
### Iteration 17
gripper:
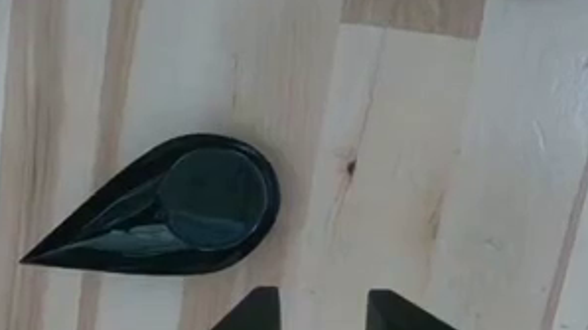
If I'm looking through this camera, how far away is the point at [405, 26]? 221 millimetres.
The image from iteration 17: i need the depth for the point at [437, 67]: 219 millimetres.
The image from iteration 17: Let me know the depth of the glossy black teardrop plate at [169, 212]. 232 millimetres.

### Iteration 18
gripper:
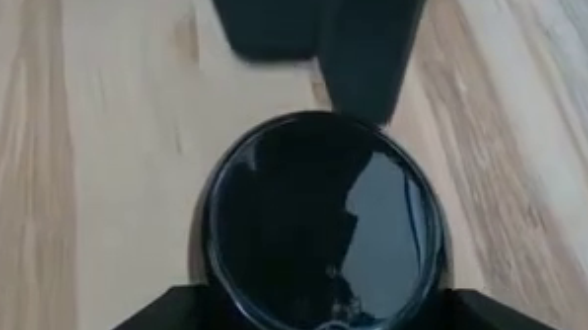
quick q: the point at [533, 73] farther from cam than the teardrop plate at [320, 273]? Yes.
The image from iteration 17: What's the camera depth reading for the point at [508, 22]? 213 millimetres.
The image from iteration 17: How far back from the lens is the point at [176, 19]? 238 millimetres.

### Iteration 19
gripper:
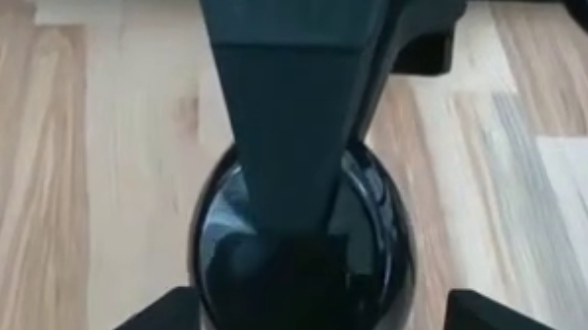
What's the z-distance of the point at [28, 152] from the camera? 299 millimetres.
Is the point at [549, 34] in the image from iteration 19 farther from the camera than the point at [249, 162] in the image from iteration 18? Yes.
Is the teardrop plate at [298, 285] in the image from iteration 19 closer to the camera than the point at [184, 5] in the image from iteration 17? Yes.
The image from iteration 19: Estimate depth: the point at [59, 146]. 303 millimetres.
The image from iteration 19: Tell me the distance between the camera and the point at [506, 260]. 295 millimetres.
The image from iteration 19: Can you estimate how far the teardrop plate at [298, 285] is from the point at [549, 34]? 337 millimetres.
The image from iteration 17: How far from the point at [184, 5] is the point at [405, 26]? 81 millimetres.
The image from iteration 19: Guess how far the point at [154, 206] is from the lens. 290 millimetres.
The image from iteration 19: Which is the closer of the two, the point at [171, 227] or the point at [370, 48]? The point at [370, 48].
